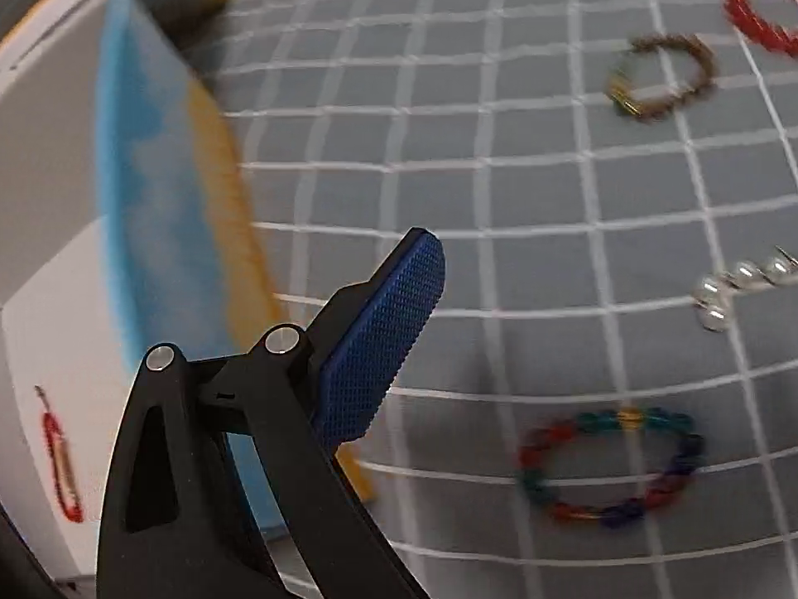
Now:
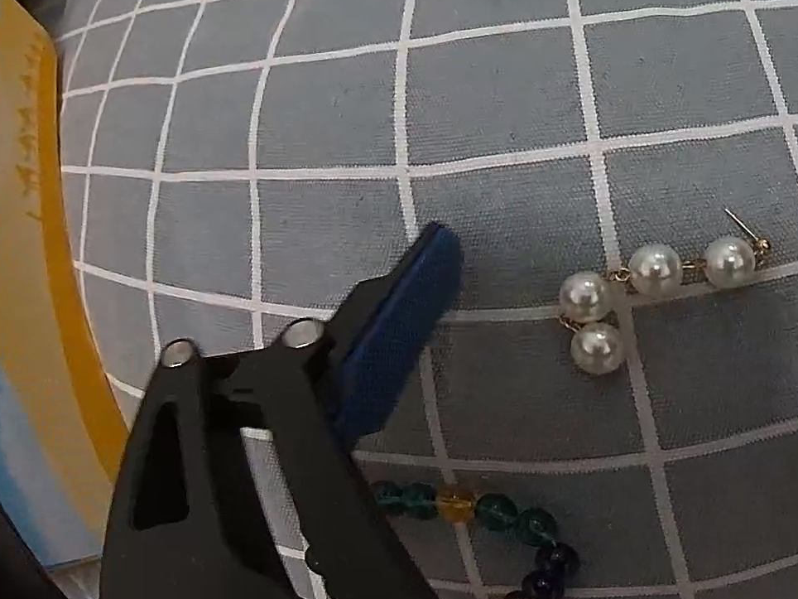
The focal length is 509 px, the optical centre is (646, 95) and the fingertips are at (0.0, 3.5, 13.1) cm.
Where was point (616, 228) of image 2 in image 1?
[721, 254]
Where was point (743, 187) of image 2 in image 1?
[784, 233]
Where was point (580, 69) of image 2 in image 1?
[693, 171]
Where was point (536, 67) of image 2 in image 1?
[668, 170]
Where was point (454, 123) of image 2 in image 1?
[624, 201]
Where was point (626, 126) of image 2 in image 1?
[721, 200]
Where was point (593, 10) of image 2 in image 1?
[695, 136]
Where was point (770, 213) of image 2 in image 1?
out of view
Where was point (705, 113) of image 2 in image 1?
[761, 193]
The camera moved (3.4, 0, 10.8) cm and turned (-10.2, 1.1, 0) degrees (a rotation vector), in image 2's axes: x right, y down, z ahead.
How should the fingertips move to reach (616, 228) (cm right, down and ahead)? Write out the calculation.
Match in image 1: (721, 254)
Lens distortion: small
With the camera's turn undone = (721, 254) rotated by (10.2, -1.1, 0) degrees = (708, 159)
Shift in x = 708 - 616 = 92 px
Pixels from centre = 708 - 646 = 62 px
Depth = (focal length × move right - pixels from centre × move ahead) / shift = (509 × 3.4 - 62 × 10.8) / 92 = (1730.6 - 669.6) / 92 = 1061 / 92 = 11.5 cm
Right of the camera = (x - centre x) × depth / focal length = (616 - 646) × 11.5 / 509 = -0.7 cm
Down from the camera = (y - centre y) × depth / focal length = (228 - 95) × 11.5 / 509 = 3.0 cm
From the fingertips = (right, down, depth) - fingertips = (-0.7, 3.0, 11.5) - (0.0, 3.5, 13.1) = (-0.7, -0.5, -1.6) cm
Between the fingers? yes
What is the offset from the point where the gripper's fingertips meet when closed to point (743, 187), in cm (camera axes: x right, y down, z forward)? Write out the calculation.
Match in image 1: (784, 233)
Lens distortion: too large to triangulate
Depth ≈ 12.0 cm
Right of the camera = (x - centre x) × depth / focal length = (743 - 646) × 12.0 / 509 = 2.3 cm
Down from the camera = (y - centre y) × depth / focal length = (187 - 95) × 12.0 / 509 = 2.2 cm
From the fingertips = (right, down, depth) - fingertips = (2.3, 2.2, 12.0) - (0.0, 3.5, 13.1) = (2.3, -1.3, -1.1) cm
Between the fingers? maybe
